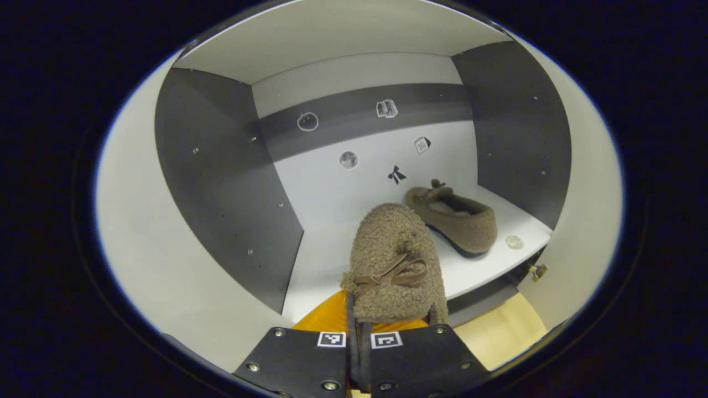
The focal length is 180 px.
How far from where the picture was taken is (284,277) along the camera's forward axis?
26.2 cm

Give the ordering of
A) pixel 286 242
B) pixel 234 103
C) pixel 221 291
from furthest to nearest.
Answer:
pixel 286 242 > pixel 234 103 > pixel 221 291

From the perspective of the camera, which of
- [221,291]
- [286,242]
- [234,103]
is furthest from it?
[286,242]

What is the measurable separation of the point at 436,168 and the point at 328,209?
11.52 inches

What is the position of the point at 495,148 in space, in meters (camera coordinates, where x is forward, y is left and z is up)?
(0.294, -0.328, 0.138)

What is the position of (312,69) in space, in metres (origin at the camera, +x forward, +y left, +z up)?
(0.269, 0.091, 0.321)

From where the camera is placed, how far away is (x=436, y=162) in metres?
0.395

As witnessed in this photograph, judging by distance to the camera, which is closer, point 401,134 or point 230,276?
point 230,276

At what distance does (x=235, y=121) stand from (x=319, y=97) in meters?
0.182

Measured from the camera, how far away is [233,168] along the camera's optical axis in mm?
208

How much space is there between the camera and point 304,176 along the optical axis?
38.1 cm

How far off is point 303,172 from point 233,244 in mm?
245

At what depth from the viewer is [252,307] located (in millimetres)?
137

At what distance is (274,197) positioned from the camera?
32.9cm

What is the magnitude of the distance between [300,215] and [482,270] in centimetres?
40.3

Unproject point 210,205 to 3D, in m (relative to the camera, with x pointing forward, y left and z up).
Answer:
(0.149, 0.161, -0.006)

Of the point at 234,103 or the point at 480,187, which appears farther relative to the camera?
the point at 480,187

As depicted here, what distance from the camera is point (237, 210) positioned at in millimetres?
202

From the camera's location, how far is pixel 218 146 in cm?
17.8

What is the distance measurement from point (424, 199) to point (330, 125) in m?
0.253

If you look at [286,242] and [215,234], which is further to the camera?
[286,242]

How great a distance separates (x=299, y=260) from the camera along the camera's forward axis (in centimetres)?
34.0

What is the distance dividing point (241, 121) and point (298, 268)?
33.6cm
